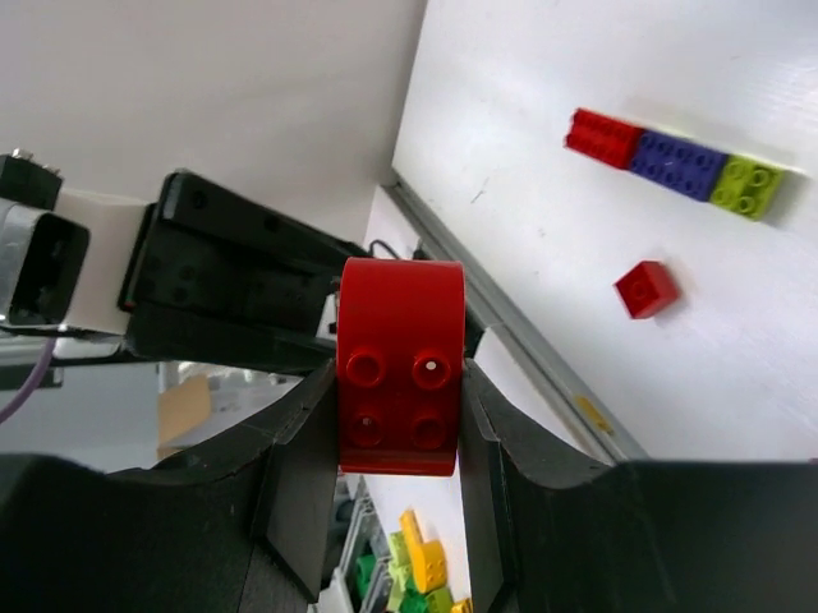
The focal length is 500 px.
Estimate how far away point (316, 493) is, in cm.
10.3
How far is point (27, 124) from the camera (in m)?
0.625
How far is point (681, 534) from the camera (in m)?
0.031
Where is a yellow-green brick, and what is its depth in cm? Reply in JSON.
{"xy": [745, 188], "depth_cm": 29.7}
